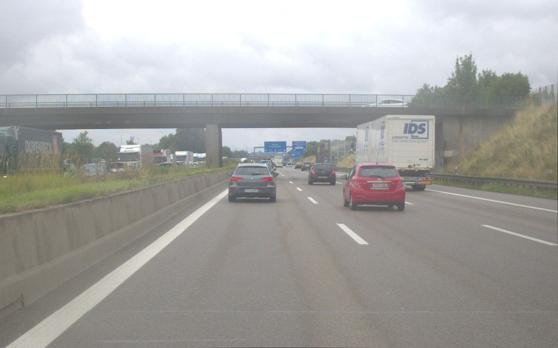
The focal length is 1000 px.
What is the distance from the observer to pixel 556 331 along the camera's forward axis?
9314mm

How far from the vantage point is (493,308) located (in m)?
10.8

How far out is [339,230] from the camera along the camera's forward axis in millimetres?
22542

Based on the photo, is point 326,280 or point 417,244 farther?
point 417,244

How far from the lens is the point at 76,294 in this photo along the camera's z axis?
456 inches

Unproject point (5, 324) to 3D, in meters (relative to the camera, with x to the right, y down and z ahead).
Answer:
(-2.49, 1.40, 9.11)

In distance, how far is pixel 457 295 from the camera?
1161 centimetres

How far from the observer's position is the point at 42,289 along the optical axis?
10.7m

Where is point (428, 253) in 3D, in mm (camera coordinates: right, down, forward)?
(2612, 1419, 17229)

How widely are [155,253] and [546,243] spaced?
7.64 meters

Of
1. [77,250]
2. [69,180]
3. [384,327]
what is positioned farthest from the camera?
[69,180]

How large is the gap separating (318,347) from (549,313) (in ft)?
10.3

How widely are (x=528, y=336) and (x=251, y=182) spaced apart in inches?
997

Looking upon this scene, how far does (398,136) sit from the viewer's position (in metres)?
50.9

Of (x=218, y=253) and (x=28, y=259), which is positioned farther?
(x=218, y=253)

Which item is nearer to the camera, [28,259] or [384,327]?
[384,327]

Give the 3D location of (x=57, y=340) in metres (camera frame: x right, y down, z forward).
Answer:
(-1.90, 1.47, 8.62)

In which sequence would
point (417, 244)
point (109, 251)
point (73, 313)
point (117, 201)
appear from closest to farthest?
1. point (73, 313)
2. point (109, 251)
3. point (117, 201)
4. point (417, 244)

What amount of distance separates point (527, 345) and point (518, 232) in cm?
1436

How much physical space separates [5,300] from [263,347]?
2.57m

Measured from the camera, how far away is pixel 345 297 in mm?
11451

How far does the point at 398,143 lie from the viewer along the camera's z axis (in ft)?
167

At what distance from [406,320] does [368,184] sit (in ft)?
64.9
